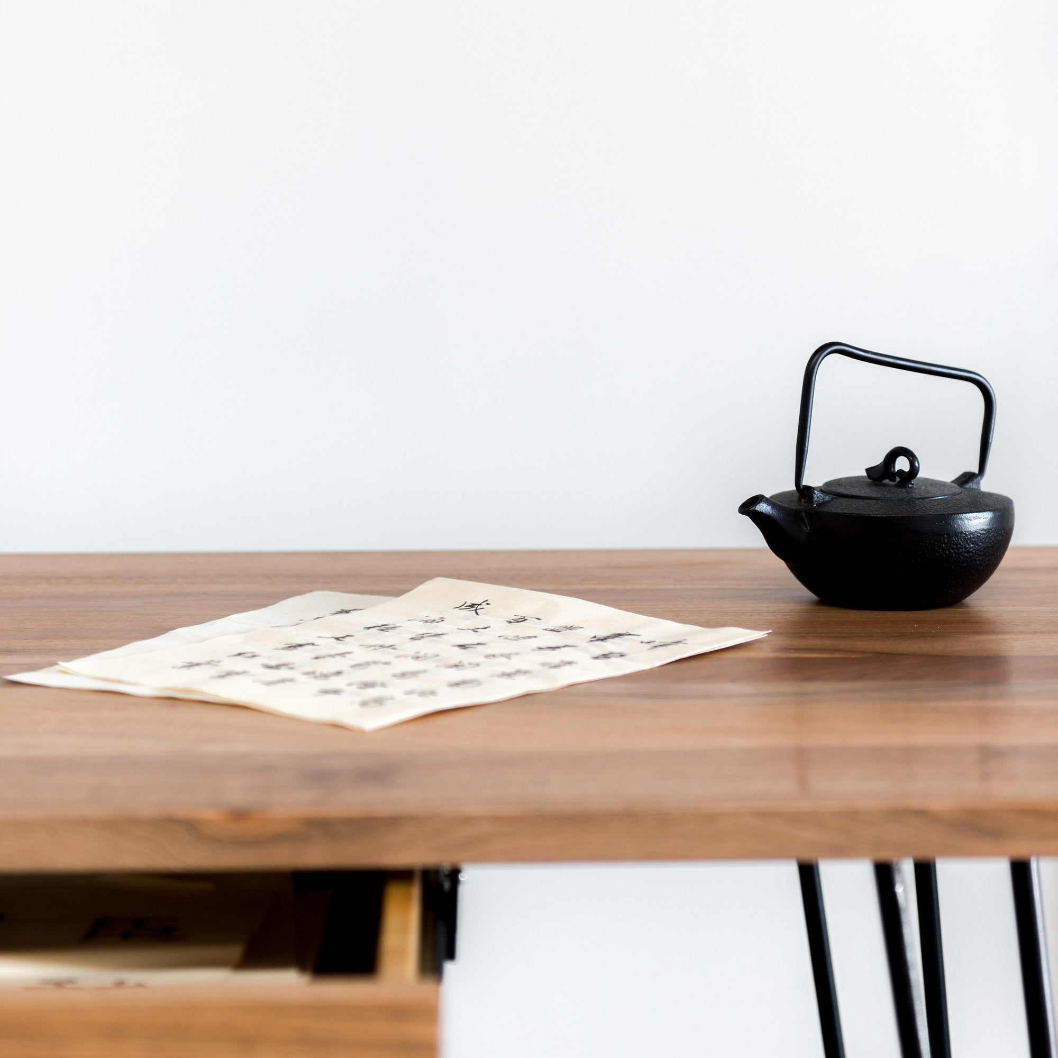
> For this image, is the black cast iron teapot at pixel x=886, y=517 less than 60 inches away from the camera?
yes
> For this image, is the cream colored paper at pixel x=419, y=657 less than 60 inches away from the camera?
yes
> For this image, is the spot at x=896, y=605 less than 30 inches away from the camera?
no
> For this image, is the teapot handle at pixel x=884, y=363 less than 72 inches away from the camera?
yes
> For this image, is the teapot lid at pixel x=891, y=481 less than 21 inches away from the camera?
no
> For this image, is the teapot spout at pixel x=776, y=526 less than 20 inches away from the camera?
no
